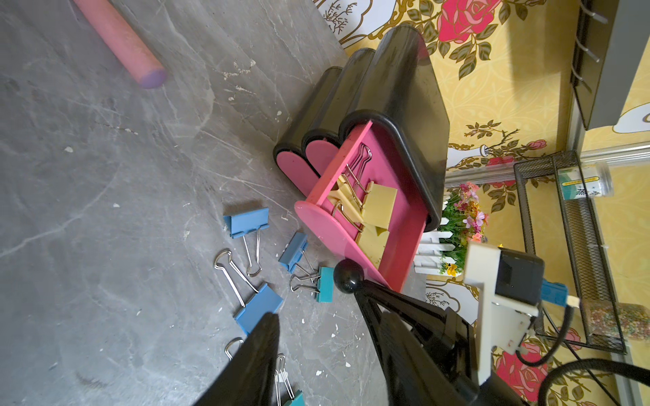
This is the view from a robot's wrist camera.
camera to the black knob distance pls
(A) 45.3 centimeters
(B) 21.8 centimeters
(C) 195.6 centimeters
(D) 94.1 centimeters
(B) 21.8 centimeters

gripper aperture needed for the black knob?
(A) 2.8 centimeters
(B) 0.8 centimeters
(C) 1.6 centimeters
(A) 2.8 centimeters

